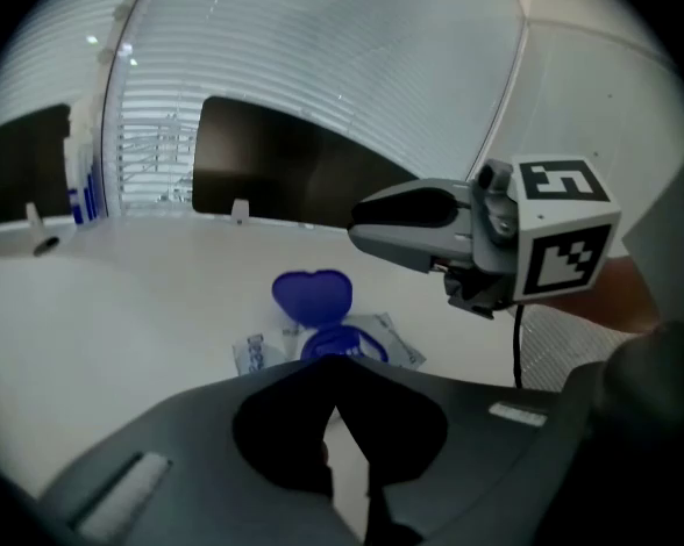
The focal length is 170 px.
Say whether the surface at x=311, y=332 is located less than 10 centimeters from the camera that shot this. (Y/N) N
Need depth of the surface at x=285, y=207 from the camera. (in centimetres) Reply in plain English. It's roughly 39.5 centimeters from the lens.
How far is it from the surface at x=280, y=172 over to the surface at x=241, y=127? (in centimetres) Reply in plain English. Roughly 12.2 centimeters in a straight line.
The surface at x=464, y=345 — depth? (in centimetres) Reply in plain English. 31.0 centimeters, roughly.
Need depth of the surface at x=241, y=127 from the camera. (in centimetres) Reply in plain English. Estimated at 23.9 centimeters.
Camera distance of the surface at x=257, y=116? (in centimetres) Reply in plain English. About 23.9 centimeters from the camera.
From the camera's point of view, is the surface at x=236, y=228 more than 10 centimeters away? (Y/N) Y
